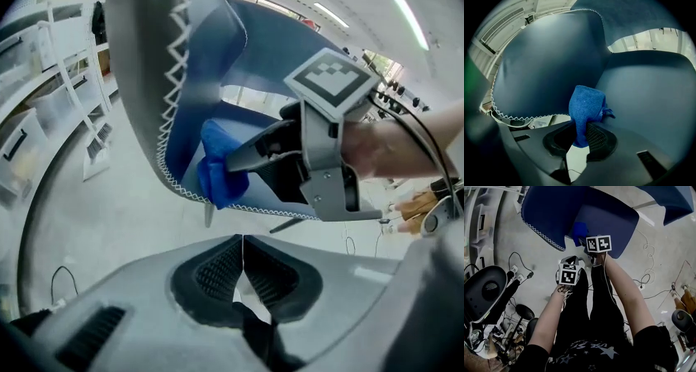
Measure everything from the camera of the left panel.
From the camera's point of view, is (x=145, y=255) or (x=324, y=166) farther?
(x=145, y=255)

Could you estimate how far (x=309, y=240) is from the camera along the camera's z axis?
0.680m

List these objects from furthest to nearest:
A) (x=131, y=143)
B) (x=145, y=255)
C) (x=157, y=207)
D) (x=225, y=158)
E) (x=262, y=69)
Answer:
(x=131, y=143) > (x=157, y=207) > (x=145, y=255) > (x=262, y=69) > (x=225, y=158)

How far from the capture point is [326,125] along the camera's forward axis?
0.086 meters

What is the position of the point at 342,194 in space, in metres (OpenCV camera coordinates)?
(0.110, 0.011, 0.099)

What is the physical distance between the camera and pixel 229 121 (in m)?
0.347

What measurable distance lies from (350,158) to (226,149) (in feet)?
0.522

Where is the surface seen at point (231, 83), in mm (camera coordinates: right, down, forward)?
(-9, -424, 419)

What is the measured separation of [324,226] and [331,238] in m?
0.108

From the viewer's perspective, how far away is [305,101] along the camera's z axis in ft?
0.298

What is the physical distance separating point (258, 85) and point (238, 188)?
51.8 cm

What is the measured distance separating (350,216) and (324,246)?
2.772ft

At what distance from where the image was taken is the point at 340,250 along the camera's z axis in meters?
0.678

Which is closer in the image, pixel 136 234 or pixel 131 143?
pixel 136 234

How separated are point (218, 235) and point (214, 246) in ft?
1.931

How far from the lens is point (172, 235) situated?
1.892ft

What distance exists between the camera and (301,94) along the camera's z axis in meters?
0.092

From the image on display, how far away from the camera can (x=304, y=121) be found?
9.4cm

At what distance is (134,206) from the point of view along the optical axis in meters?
0.587

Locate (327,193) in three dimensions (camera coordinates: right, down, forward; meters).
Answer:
(0.097, 0.009, 0.106)

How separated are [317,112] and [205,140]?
150 mm

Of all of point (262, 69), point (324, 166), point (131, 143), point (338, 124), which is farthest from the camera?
point (131, 143)
